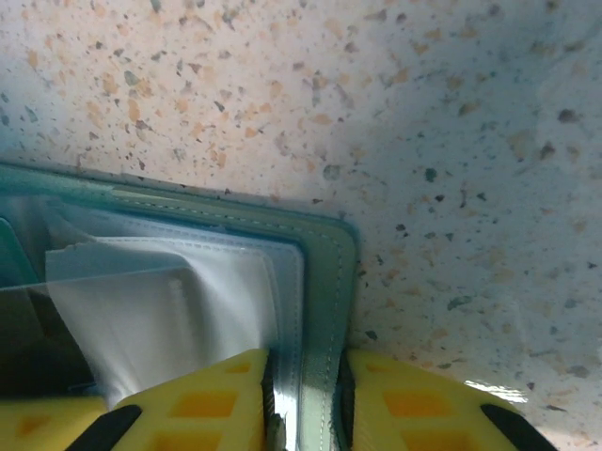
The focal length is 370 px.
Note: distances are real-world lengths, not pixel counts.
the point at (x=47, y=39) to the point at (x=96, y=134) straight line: 2.1 cm
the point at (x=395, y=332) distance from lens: 8.3 cm
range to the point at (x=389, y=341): 8.5 cm
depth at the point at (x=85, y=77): 7.8 cm
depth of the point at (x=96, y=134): 8.4 cm
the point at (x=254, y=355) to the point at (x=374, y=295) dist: 3.0 cm
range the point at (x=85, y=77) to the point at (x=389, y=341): 8.9 cm
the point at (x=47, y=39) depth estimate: 7.7 cm
